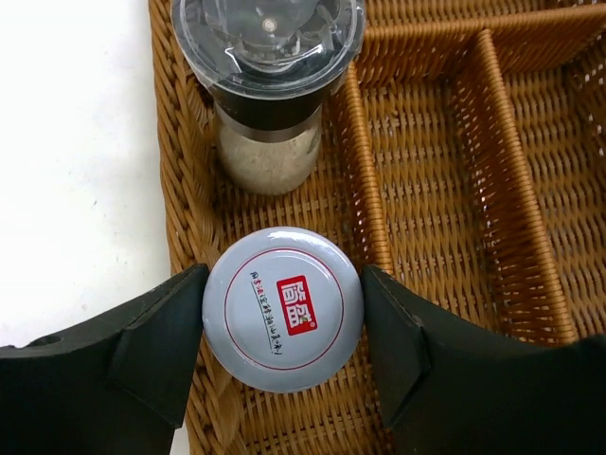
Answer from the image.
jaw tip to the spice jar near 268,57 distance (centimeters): 8
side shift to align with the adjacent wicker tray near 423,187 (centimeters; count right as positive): +9
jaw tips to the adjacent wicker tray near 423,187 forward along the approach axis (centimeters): 10
